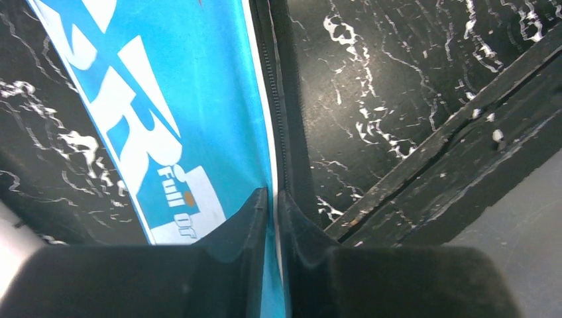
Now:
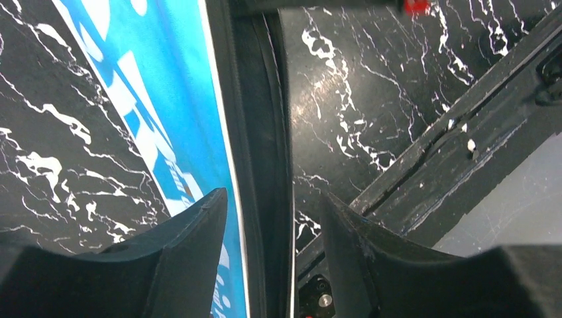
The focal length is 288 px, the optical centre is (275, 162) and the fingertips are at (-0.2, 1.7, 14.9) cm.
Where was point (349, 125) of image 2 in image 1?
[369, 112]
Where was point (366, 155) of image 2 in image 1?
[386, 142]
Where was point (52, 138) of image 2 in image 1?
[90, 119]
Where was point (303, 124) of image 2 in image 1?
[322, 109]
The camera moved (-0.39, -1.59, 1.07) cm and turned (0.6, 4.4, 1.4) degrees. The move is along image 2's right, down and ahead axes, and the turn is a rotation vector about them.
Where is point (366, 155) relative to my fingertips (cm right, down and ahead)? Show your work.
Match in image 1: (386, 142)
Lens distortion: small
Corrected for the turn = (386, 142) rotated by (-0.6, -4.4, -1.4) degrees = (361, 143)
Shift in y = 143 - 155 = -12 px
Pixels from centre = 143 - 162 = -19 px
Depth = (focal length * move down - pixels from centre * move ahead) / shift = (288 * (-1.59) - (-19) * 1.07) / (-12) = (-457.92 - (-20.33)) / (-12) = -437.59 / (-12) = 36.5 cm
Right of the camera = (x - centre x) * depth / focal length = (366 - 275) * 36.5 / 288 = 11.5 cm
Down from the camera = (y - centre y) * depth / focal length = (155 - 162) * 36.5 / 288 = -0.9 cm
From the fingertips = (right, down, depth) - fingertips = (11.5, -0.9, 36.5) - (-0.2, 1.7, 14.9) = (11.7, -2.6, 21.6) cm
Between the fingers? no
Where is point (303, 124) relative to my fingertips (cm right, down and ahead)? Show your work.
Match in image 1: (322, 109)
Lens distortion: small
Corrected for the turn = (322, 109) rotated by (-0.6, -4.4, -1.4) degrees = (298, 112)
Shift in y = 112 - 124 = -12 px
Pixels from centre = 112 - 162 = -50 px
Depth = (focal length * move down - pixels from centre * move ahead) / shift = (288 * (-1.59) - (-50) * 1.07) / (-12) = (-457.92 - (-53.5)) / (-12) = -404.42 / (-12) = 33.7 cm
Right of the camera = (x - centre x) * depth / focal length = (303 - 275) * 33.7 / 288 = 3.3 cm
Down from the camera = (y - centre y) * depth / focal length = (124 - 162) * 33.7 / 288 = -4.4 cm
From the fingertips = (right, down, depth) - fingertips = (3.3, -4.4, 33.7) - (-0.2, 1.7, 14.9) = (3.5, -6.1, 18.8) cm
Between the fingers? no
